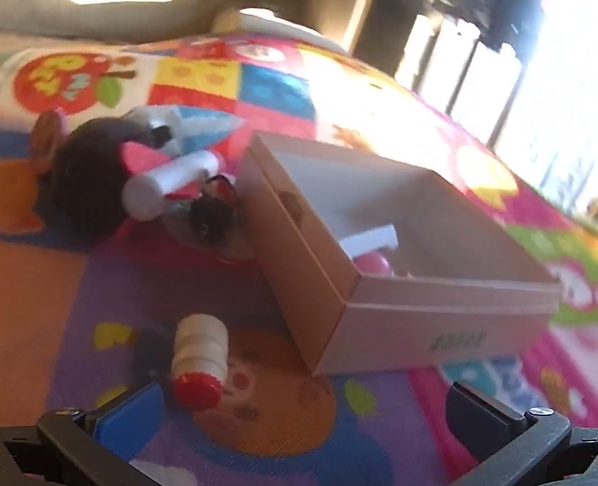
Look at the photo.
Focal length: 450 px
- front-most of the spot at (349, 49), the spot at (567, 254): the spot at (567, 254)
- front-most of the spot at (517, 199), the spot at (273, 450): the spot at (273, 450)
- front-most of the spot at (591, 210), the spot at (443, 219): the spot at (443, 219)
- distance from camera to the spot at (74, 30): 117 centimetres
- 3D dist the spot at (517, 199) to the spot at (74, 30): 131 centimetres
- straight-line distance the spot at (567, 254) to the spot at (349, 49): 89 centimetres
